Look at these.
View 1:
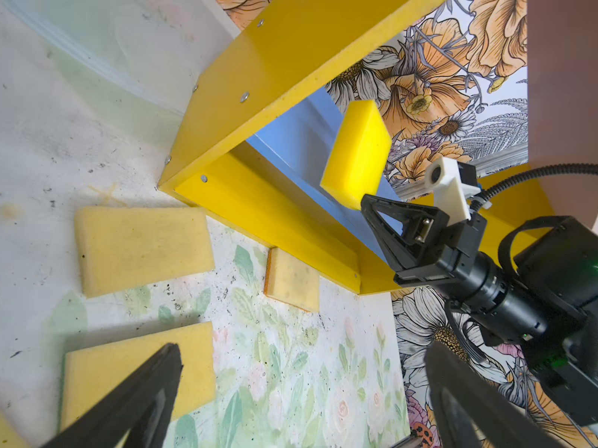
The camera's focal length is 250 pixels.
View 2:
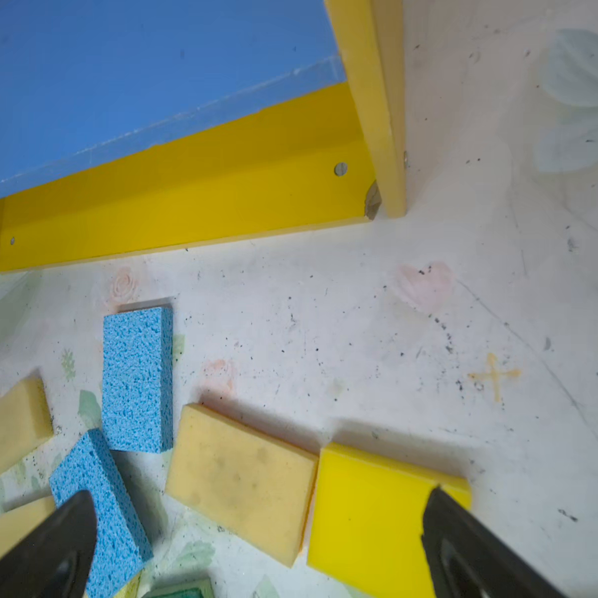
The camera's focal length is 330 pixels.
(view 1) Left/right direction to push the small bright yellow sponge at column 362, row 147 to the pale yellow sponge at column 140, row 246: left.
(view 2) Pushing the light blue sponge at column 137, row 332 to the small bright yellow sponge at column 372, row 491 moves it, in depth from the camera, closer
